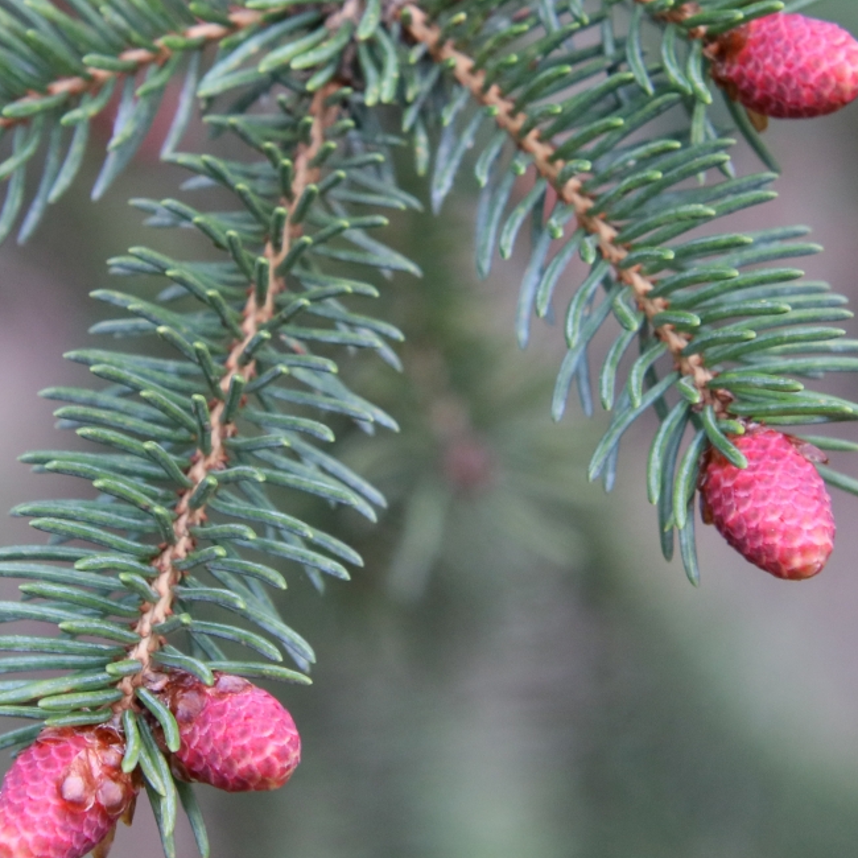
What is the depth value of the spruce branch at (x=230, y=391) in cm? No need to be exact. 18
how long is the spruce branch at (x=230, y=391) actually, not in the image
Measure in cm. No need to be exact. 7
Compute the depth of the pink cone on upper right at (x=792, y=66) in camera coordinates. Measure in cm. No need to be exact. 18
